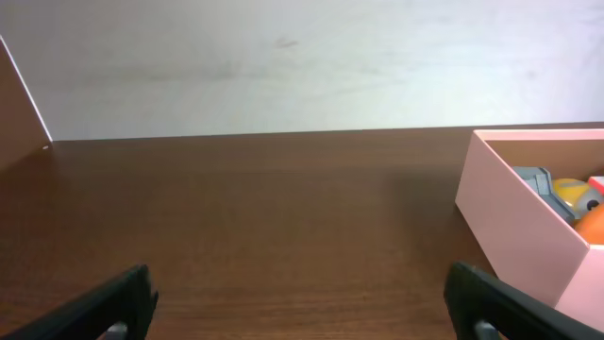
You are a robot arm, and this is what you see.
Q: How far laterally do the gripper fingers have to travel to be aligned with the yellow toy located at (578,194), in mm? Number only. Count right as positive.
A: 286
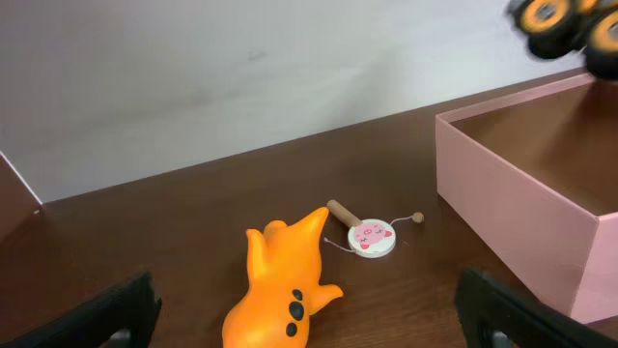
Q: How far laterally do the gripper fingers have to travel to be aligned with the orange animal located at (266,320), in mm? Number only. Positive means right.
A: -29
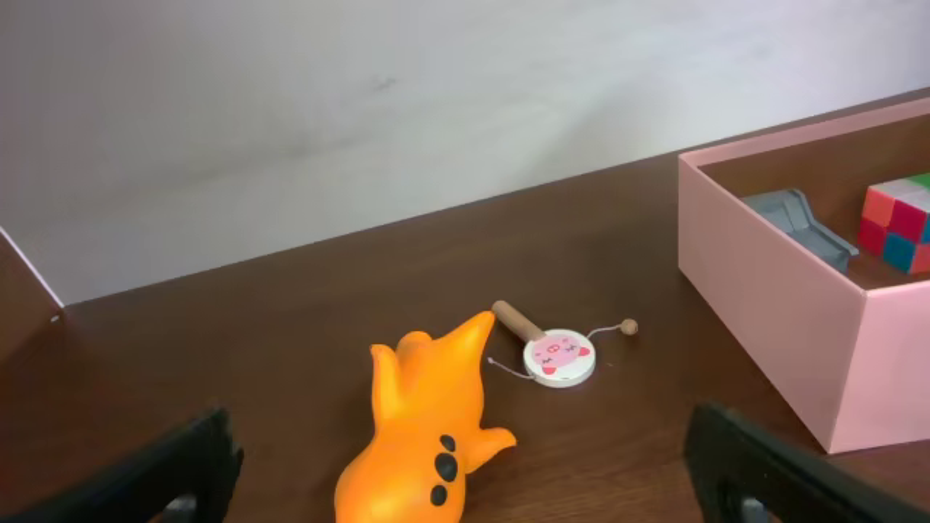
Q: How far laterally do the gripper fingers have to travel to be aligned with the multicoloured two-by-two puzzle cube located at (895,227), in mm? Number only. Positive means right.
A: 308
